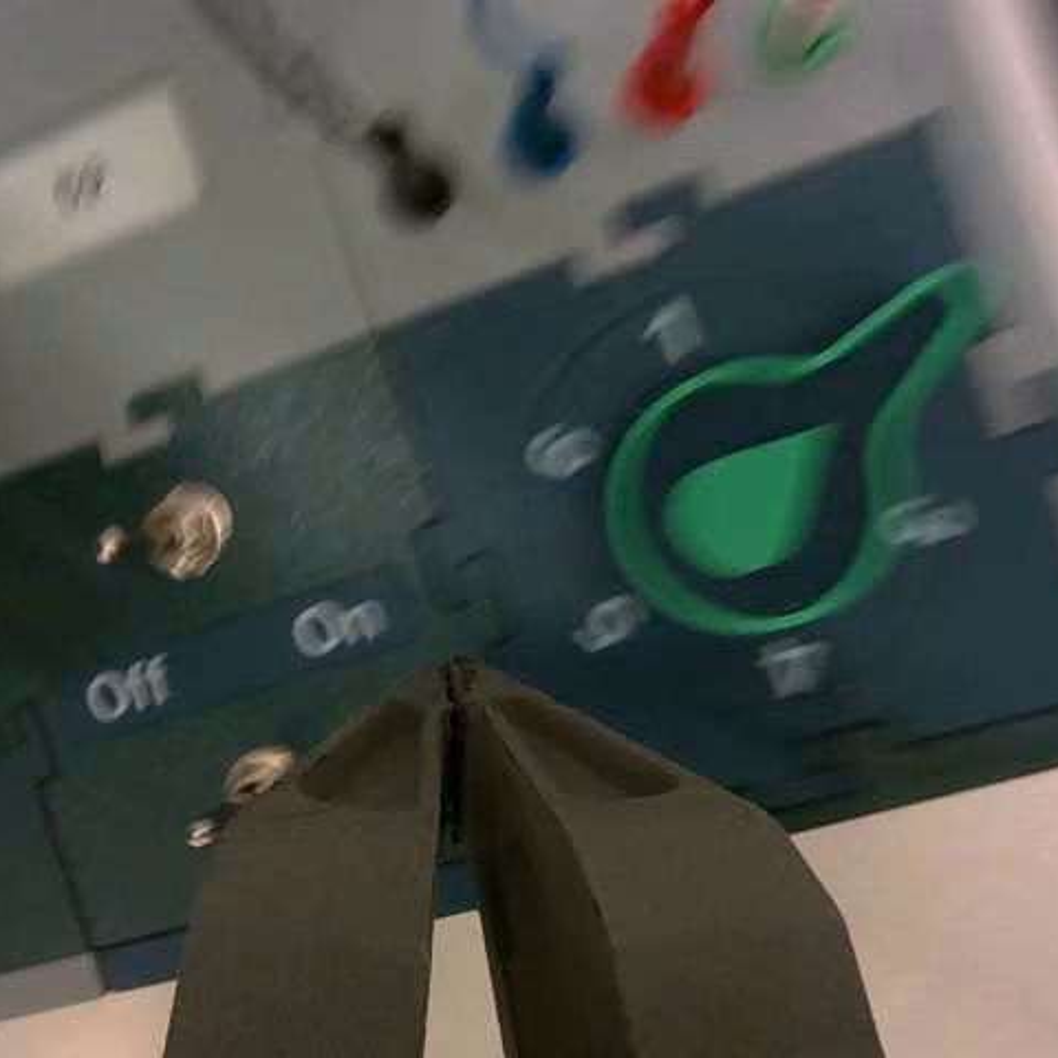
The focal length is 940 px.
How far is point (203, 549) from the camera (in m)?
0.186
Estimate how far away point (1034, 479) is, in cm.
15.6
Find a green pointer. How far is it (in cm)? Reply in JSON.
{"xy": [757, 483], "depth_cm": 14.5}
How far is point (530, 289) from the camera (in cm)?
17.2
